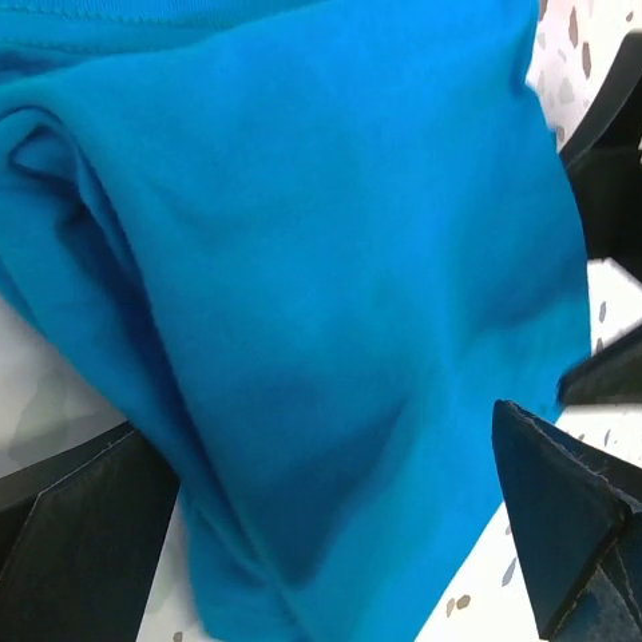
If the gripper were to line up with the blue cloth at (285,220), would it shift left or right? Left.
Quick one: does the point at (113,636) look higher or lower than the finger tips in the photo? Lower.
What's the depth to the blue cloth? 12.6 centimeters.
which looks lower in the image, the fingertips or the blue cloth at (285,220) The fingertips.
